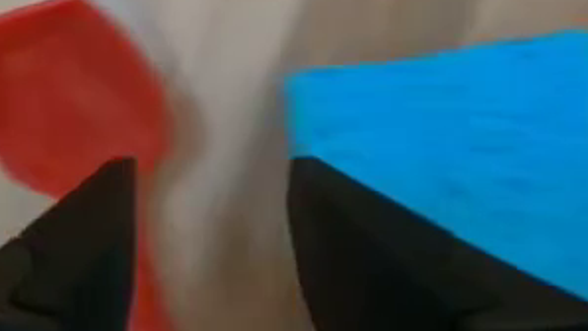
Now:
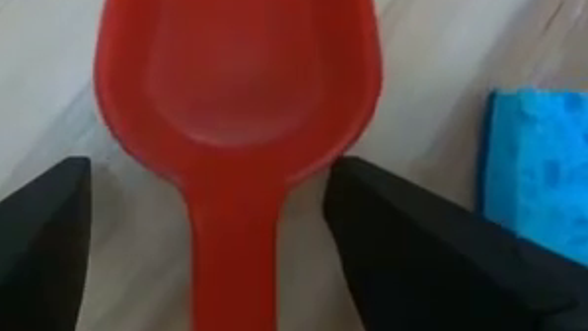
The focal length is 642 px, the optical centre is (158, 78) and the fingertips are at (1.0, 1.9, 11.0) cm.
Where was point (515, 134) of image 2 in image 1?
[291, 108]
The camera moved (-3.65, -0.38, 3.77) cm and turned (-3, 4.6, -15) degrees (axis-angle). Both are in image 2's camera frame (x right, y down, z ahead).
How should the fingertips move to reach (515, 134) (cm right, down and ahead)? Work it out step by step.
In image 1: (291, 108)
Lens distortion: small
With the camera's turn undone = (291, 108) rotated by (3, -4.6, 15) degrees = (231, 101)
Shift in x = 231 − 515 = -284 px
Pixels from centre = 231 − 158 = 73 px
Depth = (focal length × move right − pixels from centre × move ahead) / shift = (642 × (-3.65) − 73 × 3.77) / (-284) = (-2343.3 − 275.21) / (-284) = -2618.51 / (-284) = 9.2 cm
Right of the camera = (x − centre x) × depth / focal length = (515 − 158) × 9.2 / 642 = 5.1 cm
Down from the camera = (y − centre y) × depth / focal length = (134 − 78) × 9.2 / 642 = 0.8 cm
Offset = (right, down, depth) − fingertips = (5.1, 0.8, 9.2) − (1.0, 1.9, 11.0) = (4.1, -1.1, -1.8) cm
Would closing now pinch that exact spot? maybe
